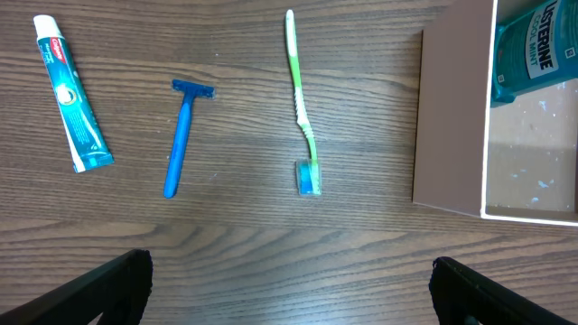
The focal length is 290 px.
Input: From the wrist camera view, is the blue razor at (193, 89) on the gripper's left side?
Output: Yes.
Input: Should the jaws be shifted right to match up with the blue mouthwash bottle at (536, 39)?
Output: Yes.
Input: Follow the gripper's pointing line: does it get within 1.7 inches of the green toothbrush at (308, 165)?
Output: No.
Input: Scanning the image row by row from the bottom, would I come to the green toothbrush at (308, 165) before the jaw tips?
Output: No.
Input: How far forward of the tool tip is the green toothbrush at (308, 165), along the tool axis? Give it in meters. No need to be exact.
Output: 0.19 meters.
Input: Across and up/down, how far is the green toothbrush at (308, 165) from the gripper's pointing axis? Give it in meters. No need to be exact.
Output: Right: 0.02 meters, down: 0.06 meters.
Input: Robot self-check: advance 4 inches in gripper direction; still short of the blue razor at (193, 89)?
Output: Yes.
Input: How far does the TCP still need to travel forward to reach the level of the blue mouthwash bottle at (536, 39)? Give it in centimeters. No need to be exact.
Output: 18 centimeters.
